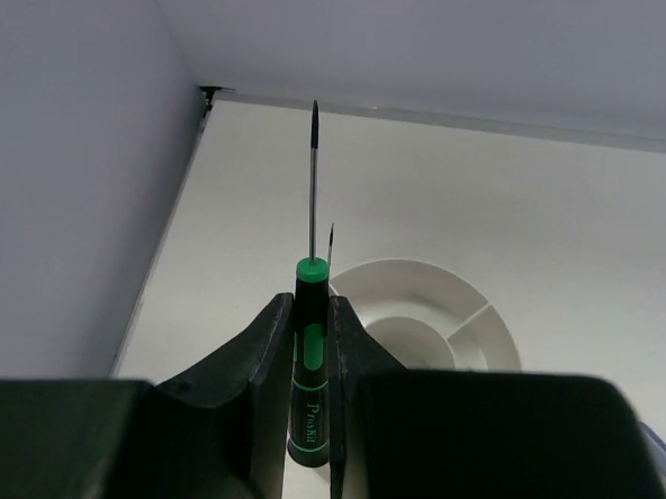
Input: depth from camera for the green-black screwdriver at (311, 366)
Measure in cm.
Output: It's about 14.5 cm away.
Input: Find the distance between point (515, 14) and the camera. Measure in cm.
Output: Around 33.3 cm.
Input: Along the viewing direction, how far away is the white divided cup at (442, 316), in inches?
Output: Estimated at 13.2 in.
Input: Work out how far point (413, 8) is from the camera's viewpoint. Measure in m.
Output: Somewhere near 0.346 m.
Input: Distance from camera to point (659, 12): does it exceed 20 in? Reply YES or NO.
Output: NO
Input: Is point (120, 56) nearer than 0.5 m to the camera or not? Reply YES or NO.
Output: YES
